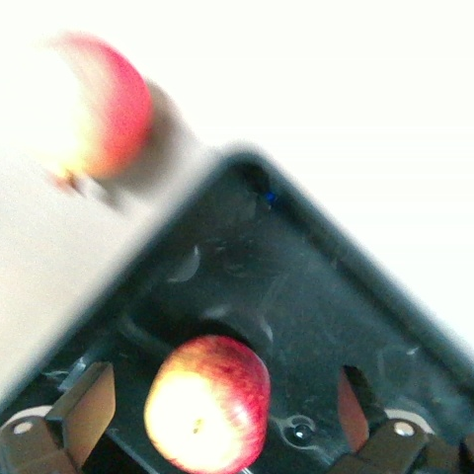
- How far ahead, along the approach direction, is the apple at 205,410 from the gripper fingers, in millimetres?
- 27 millimetres
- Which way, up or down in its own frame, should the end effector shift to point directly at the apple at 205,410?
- down
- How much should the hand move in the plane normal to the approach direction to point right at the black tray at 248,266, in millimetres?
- 9 millimetres to the right, then 38 millimetres up
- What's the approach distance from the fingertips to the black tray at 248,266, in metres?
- 0.092 metres
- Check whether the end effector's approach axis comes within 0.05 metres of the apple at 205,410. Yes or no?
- yes
